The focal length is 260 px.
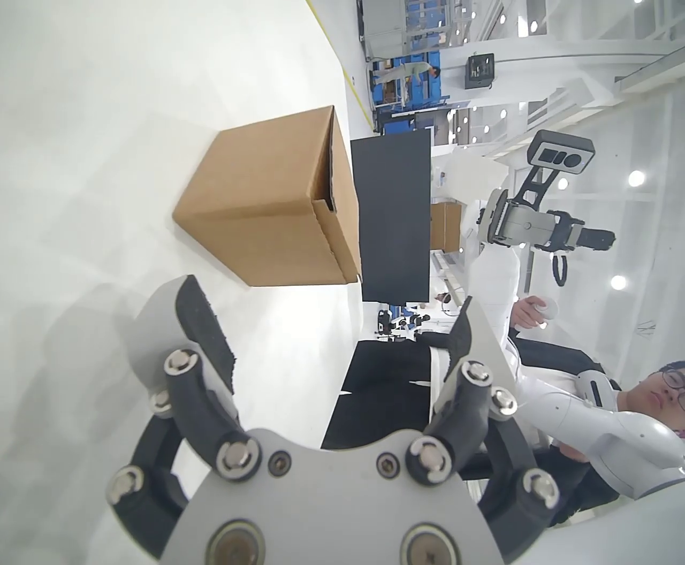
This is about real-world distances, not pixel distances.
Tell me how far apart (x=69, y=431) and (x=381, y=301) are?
1.204 meters

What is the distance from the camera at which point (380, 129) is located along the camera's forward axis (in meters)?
6.017

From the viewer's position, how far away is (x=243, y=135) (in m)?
0.158

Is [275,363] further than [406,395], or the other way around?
[406,395]

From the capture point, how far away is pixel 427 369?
29.62 inches

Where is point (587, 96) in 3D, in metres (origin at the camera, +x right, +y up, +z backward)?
(4.944, 3.713, -4.423)

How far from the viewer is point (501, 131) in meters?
6.029

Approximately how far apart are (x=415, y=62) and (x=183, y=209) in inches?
277.57

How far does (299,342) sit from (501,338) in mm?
410

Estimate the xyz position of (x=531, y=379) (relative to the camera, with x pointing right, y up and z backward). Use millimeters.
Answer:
(389, -185, -487)

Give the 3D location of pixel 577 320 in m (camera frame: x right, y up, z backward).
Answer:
(4.796, -0.677, -4.787)

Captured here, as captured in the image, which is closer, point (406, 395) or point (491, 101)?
point (406, 395)

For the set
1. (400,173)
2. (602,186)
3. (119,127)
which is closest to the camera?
(119,127)

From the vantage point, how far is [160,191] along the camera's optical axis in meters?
0.130

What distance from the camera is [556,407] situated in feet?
1.468

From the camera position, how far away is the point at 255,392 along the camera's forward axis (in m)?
0.208

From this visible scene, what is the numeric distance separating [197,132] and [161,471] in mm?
175

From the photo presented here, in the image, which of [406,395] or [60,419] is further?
[406,395]

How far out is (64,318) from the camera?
0.088m

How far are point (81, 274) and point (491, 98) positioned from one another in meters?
7.602

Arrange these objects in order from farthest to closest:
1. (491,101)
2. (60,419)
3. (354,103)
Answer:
1. (491,101)
2. (354,103)
3. (60,419)

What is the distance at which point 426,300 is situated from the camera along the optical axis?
1.188m

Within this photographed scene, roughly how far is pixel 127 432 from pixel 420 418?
0.731 meters
